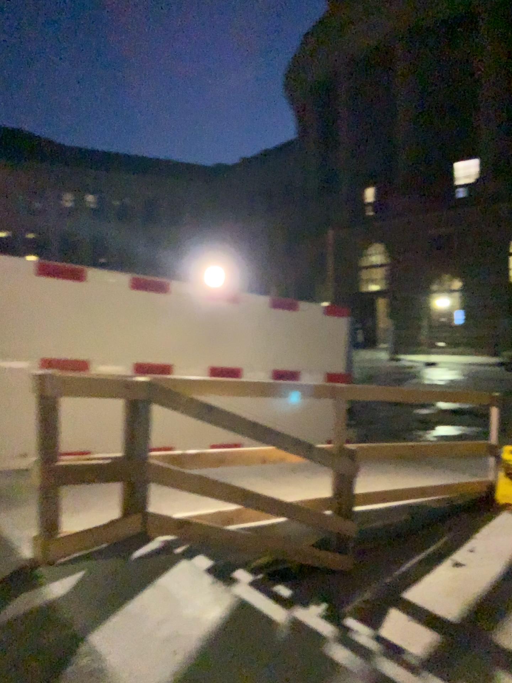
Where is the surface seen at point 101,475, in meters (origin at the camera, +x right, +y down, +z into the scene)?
(-0.94, 0.86, 3.50)

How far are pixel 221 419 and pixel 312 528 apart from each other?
1414 millimetres

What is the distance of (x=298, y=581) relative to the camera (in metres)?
4.29

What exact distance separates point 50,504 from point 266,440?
5.25ft

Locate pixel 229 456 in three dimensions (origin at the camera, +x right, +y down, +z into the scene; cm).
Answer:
(-19, 91, 430)

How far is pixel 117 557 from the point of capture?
3246 mm

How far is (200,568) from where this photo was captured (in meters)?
3.13

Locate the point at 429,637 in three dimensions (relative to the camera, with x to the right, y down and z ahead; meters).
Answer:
(1.14, 1.98, 3.74)

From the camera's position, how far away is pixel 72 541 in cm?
347

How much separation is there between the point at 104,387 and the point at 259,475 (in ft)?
5.14

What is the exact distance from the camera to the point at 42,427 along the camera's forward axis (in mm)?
3236

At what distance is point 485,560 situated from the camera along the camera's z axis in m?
4.80

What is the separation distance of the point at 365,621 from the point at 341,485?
44.5 inches

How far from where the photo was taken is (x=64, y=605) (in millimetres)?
2746

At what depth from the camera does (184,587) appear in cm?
286

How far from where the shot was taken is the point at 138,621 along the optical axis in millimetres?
2547
